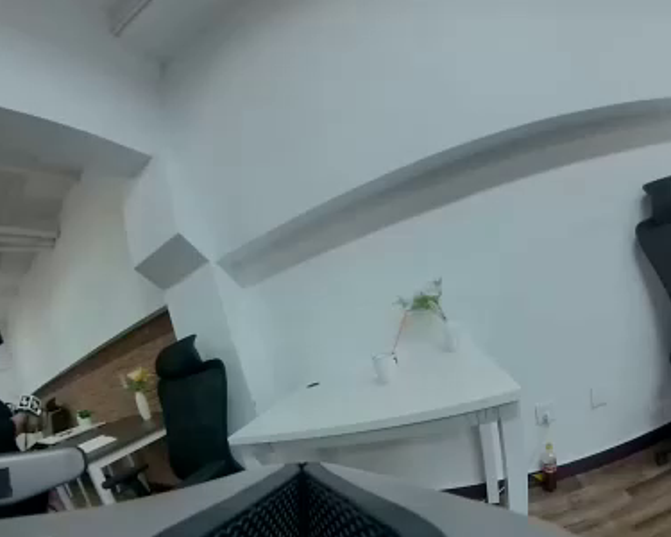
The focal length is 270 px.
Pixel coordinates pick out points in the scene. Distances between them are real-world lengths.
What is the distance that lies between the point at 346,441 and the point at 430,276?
2.539 ft

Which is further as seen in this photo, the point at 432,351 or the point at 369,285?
the point at 369,285

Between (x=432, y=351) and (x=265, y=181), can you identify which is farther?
(x=265, y=181)

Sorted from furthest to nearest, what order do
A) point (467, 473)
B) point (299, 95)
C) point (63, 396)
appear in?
1. point (63, 396)
2. point (299, 95)
3. point (467, 473)

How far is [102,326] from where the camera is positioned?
1.744 metres

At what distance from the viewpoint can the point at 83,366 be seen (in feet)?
6.963

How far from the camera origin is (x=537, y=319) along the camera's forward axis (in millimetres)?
980

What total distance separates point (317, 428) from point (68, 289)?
3.069m

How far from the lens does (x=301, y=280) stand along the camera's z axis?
4.358 feet

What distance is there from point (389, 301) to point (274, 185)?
734 mm

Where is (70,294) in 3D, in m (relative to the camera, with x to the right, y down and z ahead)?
(-2.684, 0.113, 2.021)

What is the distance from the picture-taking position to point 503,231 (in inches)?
41.97

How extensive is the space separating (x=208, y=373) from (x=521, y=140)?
170.9 cm

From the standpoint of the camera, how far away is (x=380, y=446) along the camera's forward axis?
1.091 m

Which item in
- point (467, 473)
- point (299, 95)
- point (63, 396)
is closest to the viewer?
point (467, 473)

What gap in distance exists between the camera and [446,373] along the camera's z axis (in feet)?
2.483

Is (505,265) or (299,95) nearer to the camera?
(505,265)

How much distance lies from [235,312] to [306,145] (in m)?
0.860

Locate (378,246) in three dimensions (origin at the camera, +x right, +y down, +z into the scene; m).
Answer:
(0.191, -0.101, 1.227)

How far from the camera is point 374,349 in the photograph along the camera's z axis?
1.173 m

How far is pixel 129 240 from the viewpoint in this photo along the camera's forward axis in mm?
1313

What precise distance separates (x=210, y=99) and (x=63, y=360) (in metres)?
3.158

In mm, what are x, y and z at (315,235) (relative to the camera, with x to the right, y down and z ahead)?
(-93, -162, 1328)
